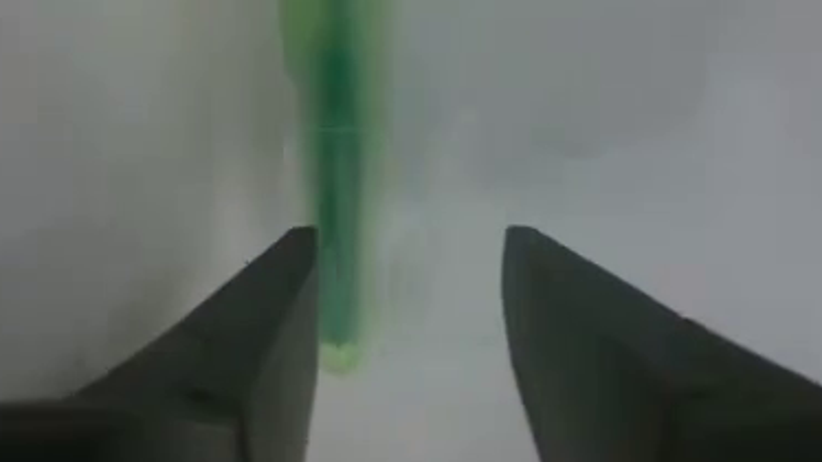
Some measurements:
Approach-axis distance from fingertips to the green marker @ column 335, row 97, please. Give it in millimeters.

Approximately 16 millimeters

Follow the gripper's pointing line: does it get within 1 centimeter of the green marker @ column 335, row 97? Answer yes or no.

No

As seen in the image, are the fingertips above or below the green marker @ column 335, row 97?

Below

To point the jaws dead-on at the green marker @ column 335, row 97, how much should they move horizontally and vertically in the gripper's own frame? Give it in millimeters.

Left: 13 millimeters, up: 20 millimeters

